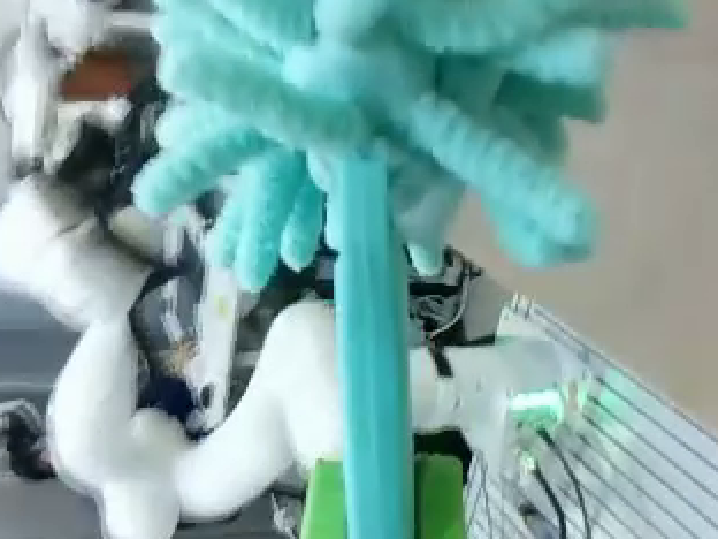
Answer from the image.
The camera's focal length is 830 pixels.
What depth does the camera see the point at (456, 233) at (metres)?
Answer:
1.168
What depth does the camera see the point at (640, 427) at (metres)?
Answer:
1.005
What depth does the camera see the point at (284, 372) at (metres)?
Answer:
1.070
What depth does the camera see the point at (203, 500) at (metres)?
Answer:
1.137
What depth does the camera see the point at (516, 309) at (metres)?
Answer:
1.266
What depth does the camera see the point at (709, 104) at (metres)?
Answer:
0.733
